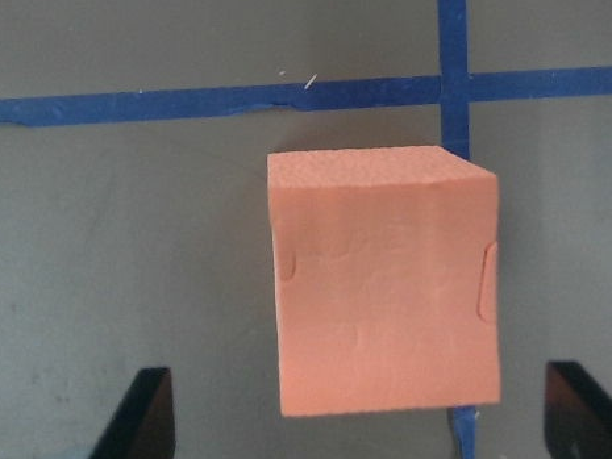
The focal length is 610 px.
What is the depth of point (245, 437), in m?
0.22
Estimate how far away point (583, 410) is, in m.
0.12
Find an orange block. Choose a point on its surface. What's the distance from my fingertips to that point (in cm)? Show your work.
Where the fingertips would meet: at (354, 378), depth ≈ 16.0 cm
Orange block: at (383, 232), depth ≈ 15.3 cm
Forward = object depth − fingertip depth = 15.3 − 16.0 = -0.7 cm
Right of the fingertips ≈ 0.7 cm
Down from the fingertips ≈ -3.9 cm
Distance = √(forward² + right² + down²) = √((-0.7)² + 0.7² + (-3.9)²) = 4.0 cm
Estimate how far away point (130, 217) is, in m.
0.21
